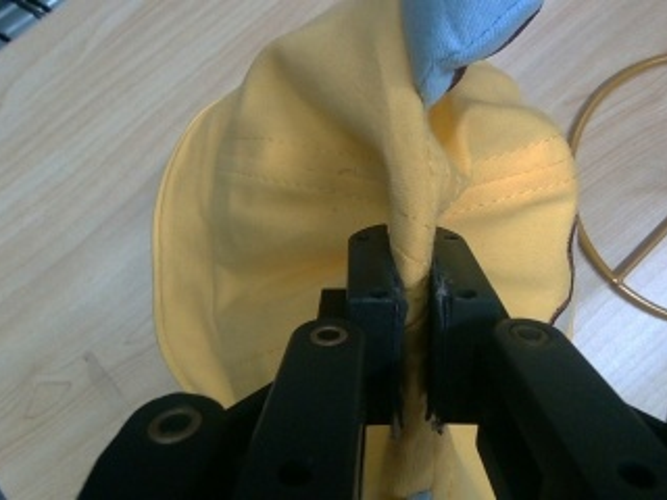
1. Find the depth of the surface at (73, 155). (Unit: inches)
Approximately 11.1 in.
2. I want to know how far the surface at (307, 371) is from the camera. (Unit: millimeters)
I'd say 65 mm.
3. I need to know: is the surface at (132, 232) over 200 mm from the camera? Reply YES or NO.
YES
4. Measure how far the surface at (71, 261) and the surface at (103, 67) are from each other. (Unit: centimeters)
Around 12.1 cm, point to point.
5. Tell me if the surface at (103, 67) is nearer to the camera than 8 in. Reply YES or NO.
NO
